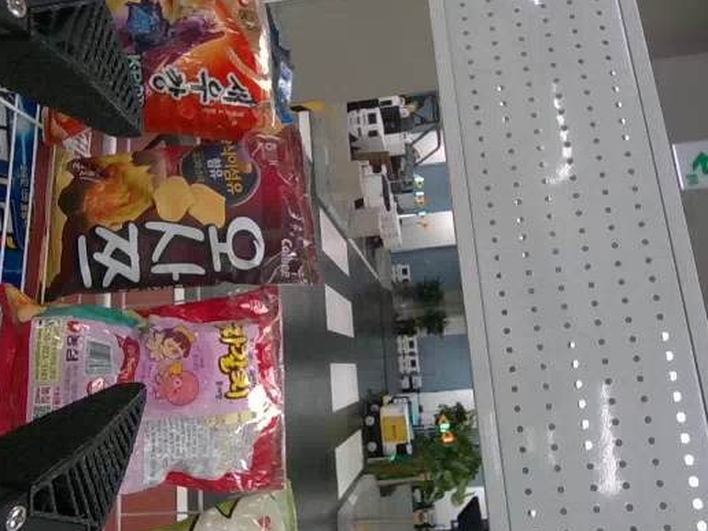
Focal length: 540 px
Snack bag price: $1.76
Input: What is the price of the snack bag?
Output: The snack bag costs $1.76.
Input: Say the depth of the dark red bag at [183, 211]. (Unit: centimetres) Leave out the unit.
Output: 44.9
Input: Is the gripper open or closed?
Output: The gripper is open, with its two black fingers spread apart.
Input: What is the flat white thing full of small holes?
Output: It is a perforated panel that looks like part of a shelf.
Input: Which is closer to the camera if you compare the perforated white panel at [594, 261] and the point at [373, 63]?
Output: perforated white panel at [594, 261]
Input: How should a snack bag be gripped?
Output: Grip it gently so the bag doesn't burst and the snacks inside aren't crushed.
